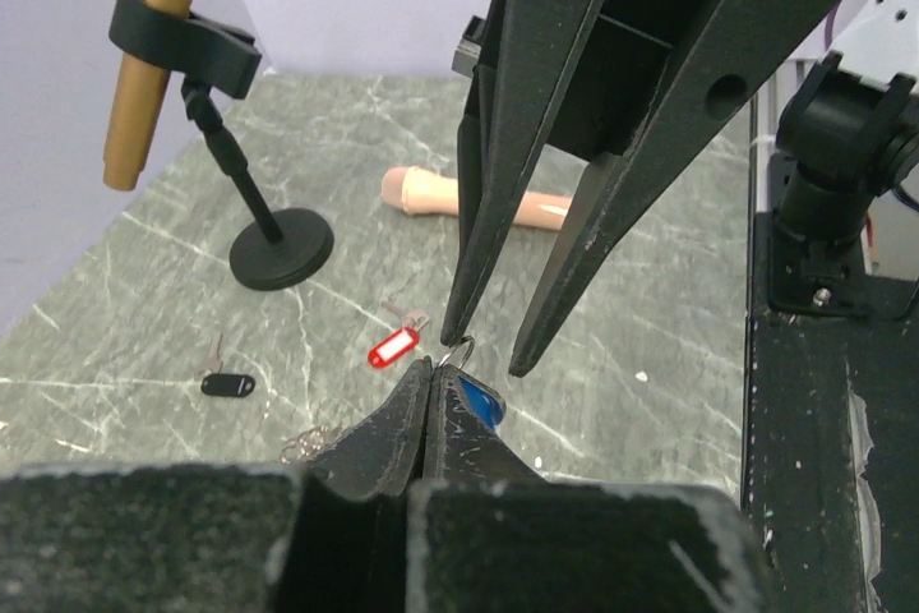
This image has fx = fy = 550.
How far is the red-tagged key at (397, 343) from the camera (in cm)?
47.3
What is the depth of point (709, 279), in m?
0.473
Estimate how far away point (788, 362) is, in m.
0.412
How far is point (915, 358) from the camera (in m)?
0.394
